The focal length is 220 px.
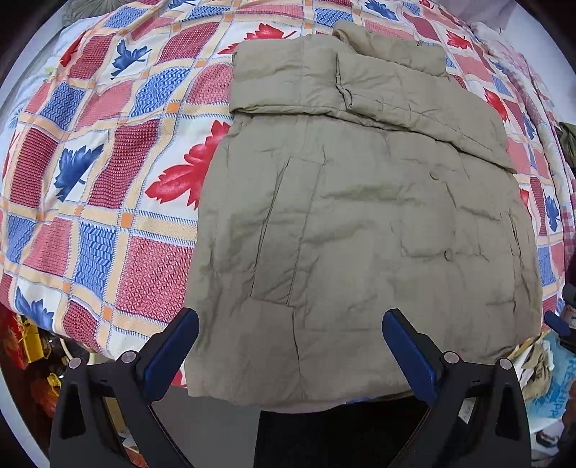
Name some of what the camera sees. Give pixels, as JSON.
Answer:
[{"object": "leaf-patterned quilt", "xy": [108, 144]}]

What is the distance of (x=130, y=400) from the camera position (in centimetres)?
4.1

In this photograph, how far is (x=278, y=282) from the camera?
0.671 feet

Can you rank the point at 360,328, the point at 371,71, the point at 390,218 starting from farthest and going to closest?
the point at 371,71
the point at 390,218
the point at 360,328

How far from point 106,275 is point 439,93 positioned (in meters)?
0.569

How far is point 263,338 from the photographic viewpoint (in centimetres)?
18.9

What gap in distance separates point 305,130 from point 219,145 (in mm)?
101

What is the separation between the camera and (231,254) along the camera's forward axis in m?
0.205

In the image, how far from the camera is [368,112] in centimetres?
23.7

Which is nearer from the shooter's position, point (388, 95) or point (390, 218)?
point (390, 218)

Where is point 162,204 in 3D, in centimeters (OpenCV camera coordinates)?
(-15.3, -5.0, 23.4)

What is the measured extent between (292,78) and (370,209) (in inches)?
7.83

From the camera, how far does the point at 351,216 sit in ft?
0.705

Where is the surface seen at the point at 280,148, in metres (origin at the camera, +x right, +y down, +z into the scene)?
(-0.010, -0.107, 0.226)

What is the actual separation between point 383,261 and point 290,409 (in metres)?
0.174

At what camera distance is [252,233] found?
8.22 inches

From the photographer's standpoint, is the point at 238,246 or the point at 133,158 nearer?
the point at 238,246

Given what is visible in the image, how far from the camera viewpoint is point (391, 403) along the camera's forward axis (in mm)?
249
